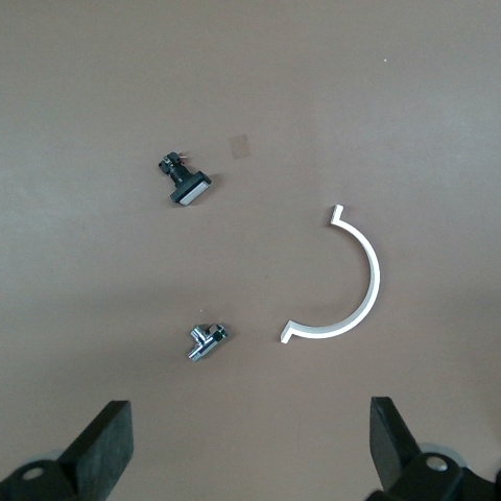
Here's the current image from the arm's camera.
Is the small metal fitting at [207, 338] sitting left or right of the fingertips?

left

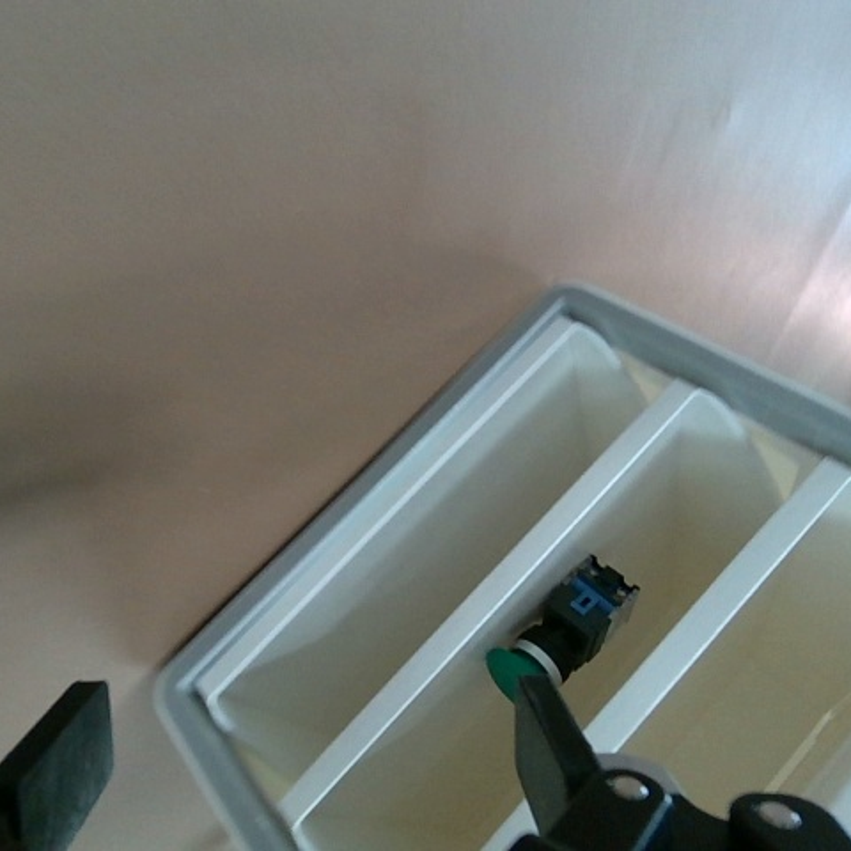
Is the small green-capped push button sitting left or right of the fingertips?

right

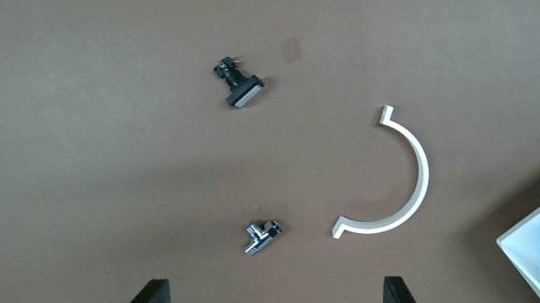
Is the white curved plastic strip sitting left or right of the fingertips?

right

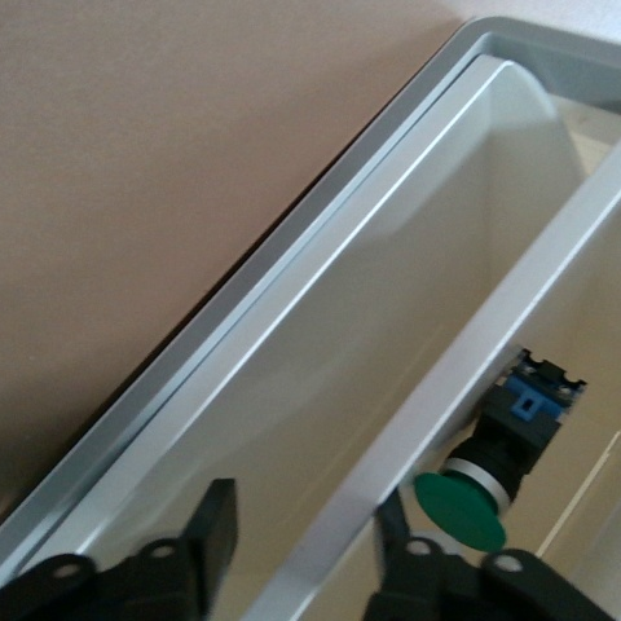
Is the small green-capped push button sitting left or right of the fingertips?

right

